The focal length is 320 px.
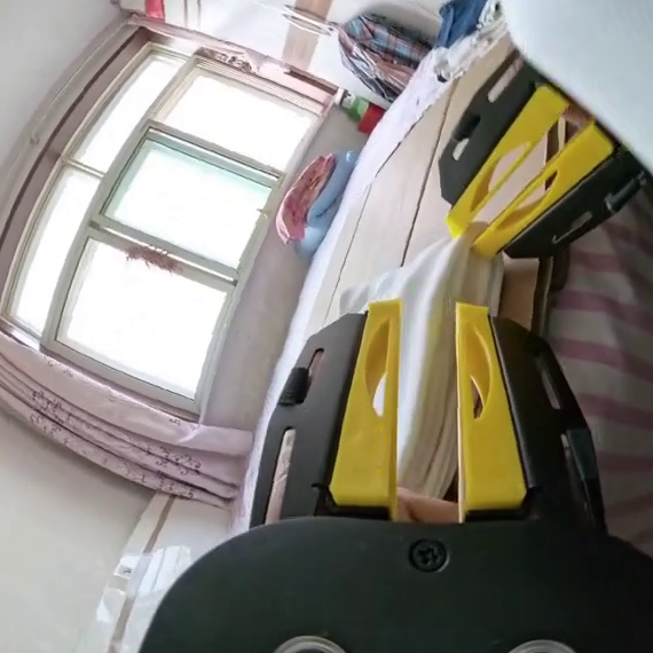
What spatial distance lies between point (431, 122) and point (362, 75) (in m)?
2.360

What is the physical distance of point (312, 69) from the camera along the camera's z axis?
2.840 metres

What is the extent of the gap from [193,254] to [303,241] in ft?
4.344

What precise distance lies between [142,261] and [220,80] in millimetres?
2550

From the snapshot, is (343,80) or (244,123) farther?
(244,123)

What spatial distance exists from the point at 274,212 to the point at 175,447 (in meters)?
2.373

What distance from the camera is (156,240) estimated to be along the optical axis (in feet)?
10.314

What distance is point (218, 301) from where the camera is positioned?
10.769ft

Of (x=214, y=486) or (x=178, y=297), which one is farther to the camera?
(x=178, y=297)

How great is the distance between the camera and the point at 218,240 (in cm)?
333.0

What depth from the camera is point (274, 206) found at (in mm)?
3223

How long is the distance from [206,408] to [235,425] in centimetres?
30.5

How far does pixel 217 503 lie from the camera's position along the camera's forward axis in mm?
2579

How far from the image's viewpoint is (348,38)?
2096mm

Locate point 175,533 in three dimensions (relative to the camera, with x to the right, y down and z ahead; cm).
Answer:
(-121.8, 150.7, 206.8)

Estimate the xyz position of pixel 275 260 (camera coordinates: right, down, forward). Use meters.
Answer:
(-0.506, -0.623, 3.105)

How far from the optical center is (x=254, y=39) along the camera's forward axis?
268.8cm

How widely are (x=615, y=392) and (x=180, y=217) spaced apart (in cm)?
377.2

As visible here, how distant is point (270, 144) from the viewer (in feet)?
11.566

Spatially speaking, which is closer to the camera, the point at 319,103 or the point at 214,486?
the point at 214,486

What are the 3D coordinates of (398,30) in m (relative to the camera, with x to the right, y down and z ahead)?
(0.397, -2.374, 1.880)
